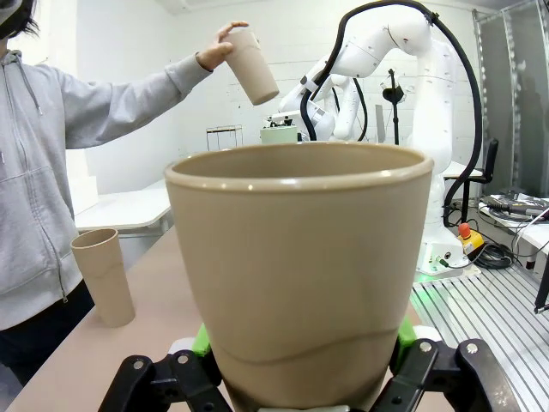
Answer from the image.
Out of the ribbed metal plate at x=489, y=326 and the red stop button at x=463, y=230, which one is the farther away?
the red stop button
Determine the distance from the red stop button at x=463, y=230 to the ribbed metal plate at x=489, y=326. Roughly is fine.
around 39 centimetres
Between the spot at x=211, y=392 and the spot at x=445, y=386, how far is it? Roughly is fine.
around 8 centimetres
